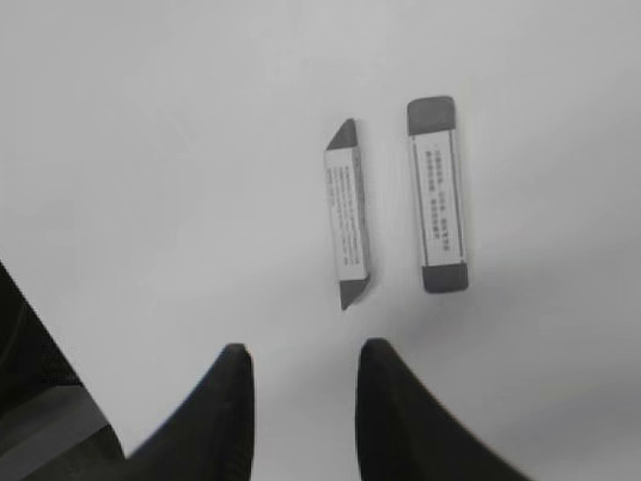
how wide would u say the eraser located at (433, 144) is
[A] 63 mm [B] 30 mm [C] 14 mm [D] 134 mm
C

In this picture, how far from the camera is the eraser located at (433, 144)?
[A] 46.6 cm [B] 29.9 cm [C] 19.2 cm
C

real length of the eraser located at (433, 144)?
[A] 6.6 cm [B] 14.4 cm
A

